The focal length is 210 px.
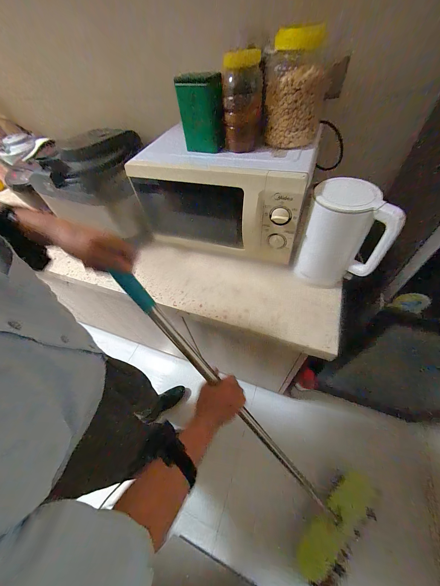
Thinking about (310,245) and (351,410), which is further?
(351,410)

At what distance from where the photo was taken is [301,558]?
77.2cm

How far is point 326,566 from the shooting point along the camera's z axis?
2.451ft

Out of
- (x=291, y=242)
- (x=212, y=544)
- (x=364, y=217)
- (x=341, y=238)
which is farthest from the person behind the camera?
(x=212, y=544)

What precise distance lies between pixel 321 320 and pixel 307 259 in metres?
0.161

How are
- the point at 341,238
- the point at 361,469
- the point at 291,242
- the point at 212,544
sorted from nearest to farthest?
1. the point at 341,238
2. the point at 291,242
3. the point at 212,544
4. the point at 361,469

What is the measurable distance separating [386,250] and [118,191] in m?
0.727

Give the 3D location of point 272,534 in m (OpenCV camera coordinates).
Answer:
(0.212, 0.978, 0.840)

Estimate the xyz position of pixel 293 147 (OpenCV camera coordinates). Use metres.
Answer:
(0.173, -0.340, 0.493)

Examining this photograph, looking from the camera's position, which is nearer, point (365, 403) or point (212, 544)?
point (212, 544)

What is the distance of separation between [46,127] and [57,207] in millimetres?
416

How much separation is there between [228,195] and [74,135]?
29.66 inches

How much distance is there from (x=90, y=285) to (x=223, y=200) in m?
0.506

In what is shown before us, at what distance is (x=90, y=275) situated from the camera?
692mm

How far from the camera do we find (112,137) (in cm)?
76.8

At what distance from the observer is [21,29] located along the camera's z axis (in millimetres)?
682

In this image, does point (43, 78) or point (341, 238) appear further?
point (43, 78)

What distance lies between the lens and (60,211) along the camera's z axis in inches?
27.29

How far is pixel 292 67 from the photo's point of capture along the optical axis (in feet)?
1.352

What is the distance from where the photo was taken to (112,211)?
0.667m

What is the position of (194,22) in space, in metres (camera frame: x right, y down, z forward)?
(-0.049, -0.517, 0.408)

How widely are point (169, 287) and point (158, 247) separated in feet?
0.557

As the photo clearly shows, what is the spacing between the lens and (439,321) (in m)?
0.472
